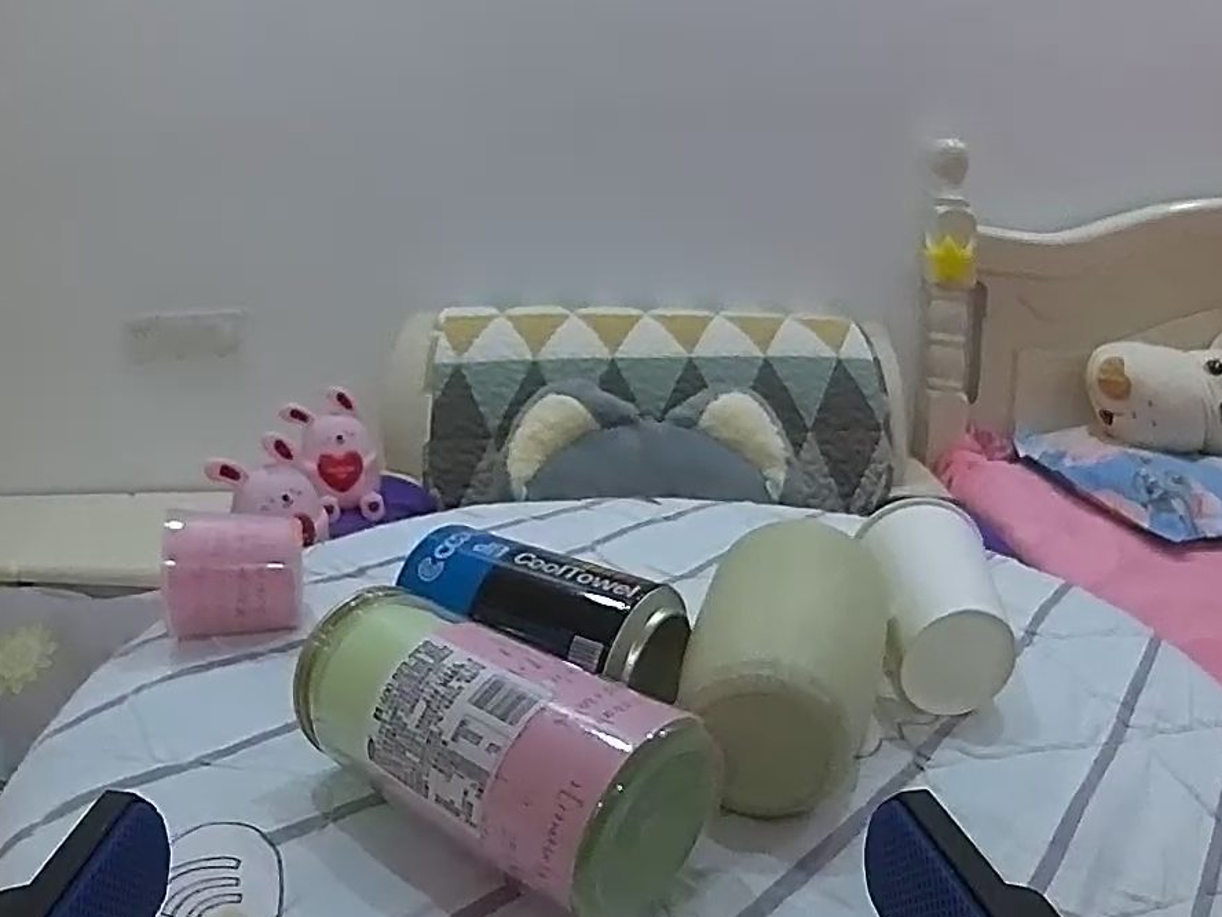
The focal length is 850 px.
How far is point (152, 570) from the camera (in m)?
1.152
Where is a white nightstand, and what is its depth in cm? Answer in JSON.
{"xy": [14, 539], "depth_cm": 131.5}
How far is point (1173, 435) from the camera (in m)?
0.961
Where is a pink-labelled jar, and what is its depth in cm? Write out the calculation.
Position in the image: (227, 563)
Edges: (231, 514), (231, 634)
Size in pixels = 634 - 514 = 120 px
Real size ≈ 5.7 cm
Depth = focal length · real size / size in pixels = 850 · 5.7 / 120 = 40.4 cm
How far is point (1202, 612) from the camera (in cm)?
67.8
